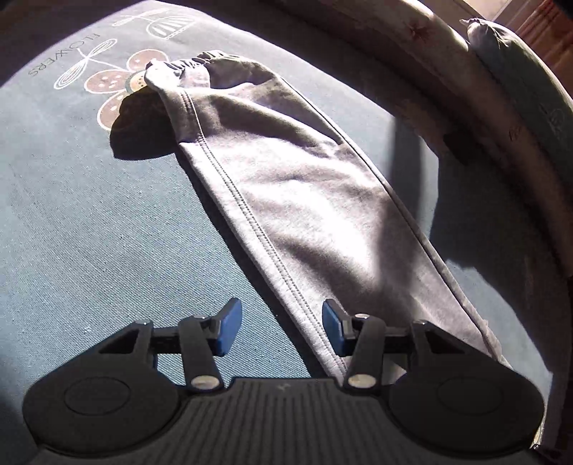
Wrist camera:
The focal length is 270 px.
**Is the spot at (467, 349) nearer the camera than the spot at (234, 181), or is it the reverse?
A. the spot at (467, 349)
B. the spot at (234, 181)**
A

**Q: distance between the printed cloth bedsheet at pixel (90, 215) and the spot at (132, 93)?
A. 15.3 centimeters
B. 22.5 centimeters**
A

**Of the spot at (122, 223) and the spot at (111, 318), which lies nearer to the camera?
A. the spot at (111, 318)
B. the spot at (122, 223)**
A

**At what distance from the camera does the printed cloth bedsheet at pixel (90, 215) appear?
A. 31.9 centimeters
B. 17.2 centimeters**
B

